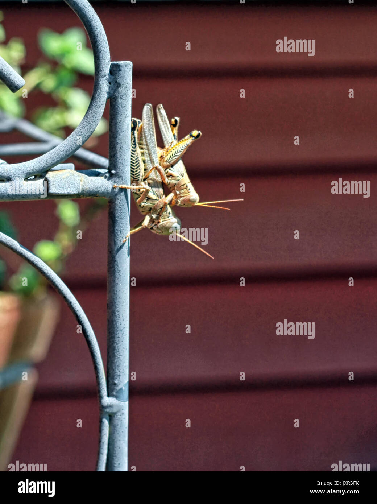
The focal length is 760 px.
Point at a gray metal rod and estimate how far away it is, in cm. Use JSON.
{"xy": [119, 261], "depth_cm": 23.3}
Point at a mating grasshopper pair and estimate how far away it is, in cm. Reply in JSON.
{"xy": [161, 173], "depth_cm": 24.4}
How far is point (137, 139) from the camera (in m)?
0.249
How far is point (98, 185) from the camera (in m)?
0.227
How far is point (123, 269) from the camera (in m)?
0.234
